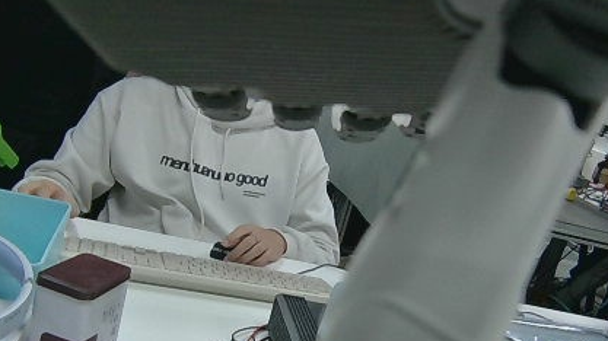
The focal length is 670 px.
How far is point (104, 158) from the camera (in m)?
1.402
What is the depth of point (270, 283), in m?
1.064
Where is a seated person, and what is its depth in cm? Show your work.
Location: (196, 166)
Opposite edges: (75, 126), (328, 200)
Span in pixels = √((328 - 75)² + (200 - 126)²) = 264 px
True span ≈ 55.8 cm
Depth = focal length · true span / span in pixels = 670 · 55.8 / 264 = 141.6 cm
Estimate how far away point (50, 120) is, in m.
1.440
